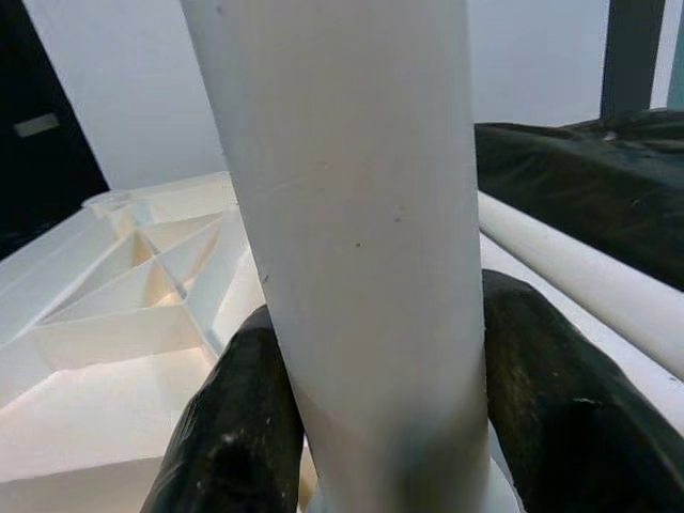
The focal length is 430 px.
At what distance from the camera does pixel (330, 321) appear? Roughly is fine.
Approximately 0.06m.
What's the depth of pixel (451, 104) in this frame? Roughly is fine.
Approximately 0.06m.
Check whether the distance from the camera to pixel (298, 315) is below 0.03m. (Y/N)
N.
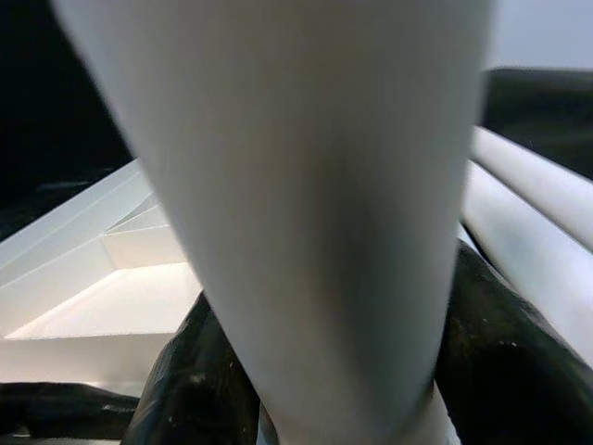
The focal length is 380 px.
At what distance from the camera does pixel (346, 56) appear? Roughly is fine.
Approximately 0.04m.
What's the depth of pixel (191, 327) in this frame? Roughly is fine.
Approximately 0.06m.
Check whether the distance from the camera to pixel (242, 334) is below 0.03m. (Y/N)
N.
